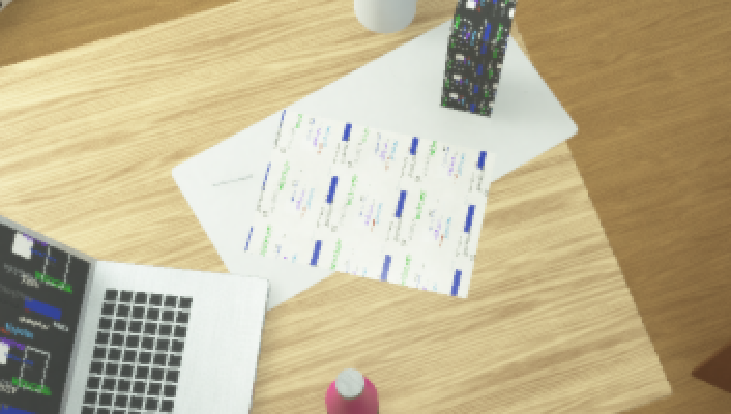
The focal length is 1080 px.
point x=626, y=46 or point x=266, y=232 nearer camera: point x=266, y=232
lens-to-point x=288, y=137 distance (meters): 1.5
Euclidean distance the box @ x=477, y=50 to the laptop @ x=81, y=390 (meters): 0.6
